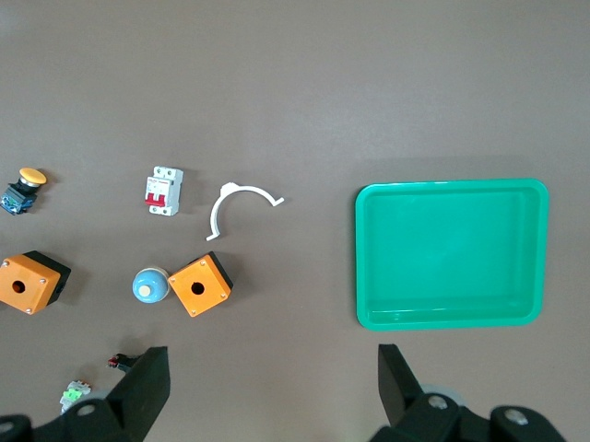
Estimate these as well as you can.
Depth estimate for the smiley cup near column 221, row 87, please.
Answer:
I don't see any smiley cup in this image.
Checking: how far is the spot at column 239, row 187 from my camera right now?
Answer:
~615 millimeters
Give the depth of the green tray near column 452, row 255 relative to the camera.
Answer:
~647 millimeters
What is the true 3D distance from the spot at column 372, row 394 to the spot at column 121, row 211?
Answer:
~583 millimeters
